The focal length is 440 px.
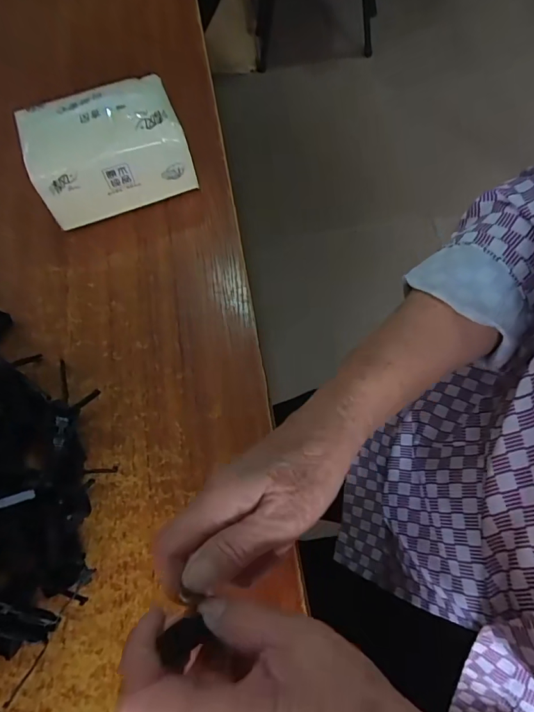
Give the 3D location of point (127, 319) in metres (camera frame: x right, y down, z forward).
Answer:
(-0.120, -0.031, 0.380)

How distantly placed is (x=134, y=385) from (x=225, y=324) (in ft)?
0.291

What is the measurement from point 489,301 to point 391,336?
6.2cm

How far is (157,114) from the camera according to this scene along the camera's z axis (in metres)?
0.370

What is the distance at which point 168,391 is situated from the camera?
35.2cm

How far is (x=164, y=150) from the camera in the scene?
1.239 ft

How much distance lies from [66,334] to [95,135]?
0.543 feet

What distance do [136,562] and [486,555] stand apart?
22.7 centimetres

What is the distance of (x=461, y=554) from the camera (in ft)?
1.012

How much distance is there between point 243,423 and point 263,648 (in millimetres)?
161

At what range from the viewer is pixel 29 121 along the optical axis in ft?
1.207

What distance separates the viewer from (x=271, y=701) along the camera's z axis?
176 millimetres

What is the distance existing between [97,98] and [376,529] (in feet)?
1.533

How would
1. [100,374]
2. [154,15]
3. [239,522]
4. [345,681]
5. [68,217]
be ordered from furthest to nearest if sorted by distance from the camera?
[154,15] > [68,217] > [100,374] > [239,522] > [345,681]

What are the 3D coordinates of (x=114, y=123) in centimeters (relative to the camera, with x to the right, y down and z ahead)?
(-12.6, -19.2, 36.7)

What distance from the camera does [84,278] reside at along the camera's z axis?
1.304 ft

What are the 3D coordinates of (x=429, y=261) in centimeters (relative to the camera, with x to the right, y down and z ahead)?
(10.9, -6.3, 29.7)

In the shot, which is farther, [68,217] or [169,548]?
[68,217]

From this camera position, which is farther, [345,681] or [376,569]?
[376,569]

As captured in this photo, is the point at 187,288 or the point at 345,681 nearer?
the point at 345,681

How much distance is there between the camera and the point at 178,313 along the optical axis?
0.379 meters

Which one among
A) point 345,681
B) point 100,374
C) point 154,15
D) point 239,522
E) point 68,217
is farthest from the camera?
point 154,15

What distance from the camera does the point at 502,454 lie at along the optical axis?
0.884 feet
